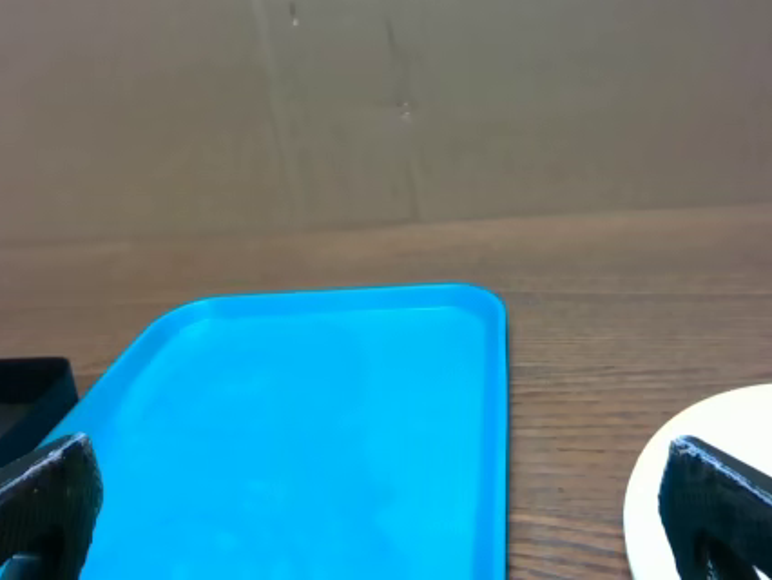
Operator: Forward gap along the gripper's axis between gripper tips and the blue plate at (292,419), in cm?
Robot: 23.0cm
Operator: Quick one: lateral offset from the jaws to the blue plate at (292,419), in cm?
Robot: 5.6cm left
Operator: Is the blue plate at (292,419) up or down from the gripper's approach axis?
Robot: down
